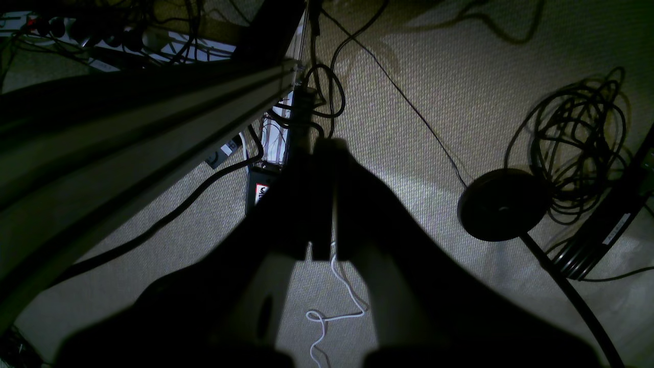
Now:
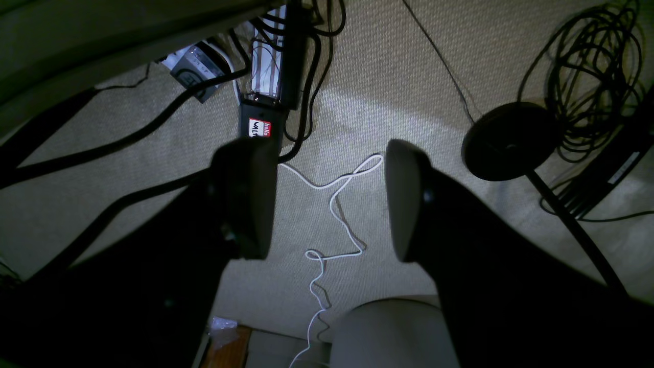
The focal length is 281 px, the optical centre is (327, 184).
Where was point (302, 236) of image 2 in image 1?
[303, 295]
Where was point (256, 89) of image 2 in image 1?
[264, 157]
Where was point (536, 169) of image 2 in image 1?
[530, 232]
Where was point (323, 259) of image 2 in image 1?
[324, 321]
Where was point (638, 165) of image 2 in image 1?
[631, 226]
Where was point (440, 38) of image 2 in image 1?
[429, 114]
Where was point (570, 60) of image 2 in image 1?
[548, 133]
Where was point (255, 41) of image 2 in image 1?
[265, 118]
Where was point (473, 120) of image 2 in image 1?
[465, 185]
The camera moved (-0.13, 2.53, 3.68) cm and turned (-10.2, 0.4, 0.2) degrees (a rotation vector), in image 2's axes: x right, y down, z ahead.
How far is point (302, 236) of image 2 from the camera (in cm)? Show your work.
In image 1: (303, 295)
Lens distortion: small
Corrected for the turn = (303, 295) rotated by (10.2, -0.4, -0.2) degrees = (303, 241)
Shift in y = 241 − 236 = 5 px, too small to triangulate
Depth ≈ 93.0 cm
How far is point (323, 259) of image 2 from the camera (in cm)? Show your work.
In image 1: (324, 321)
Lens distortion: small
Corrected for the turn = (324, 321) rotated by (10.2, -0.4, -0.2) degrees = (323, 263)
Shift in y = 263 − 259 = 4 px, too small to triangulate
Depth ≈ 100.0 cm
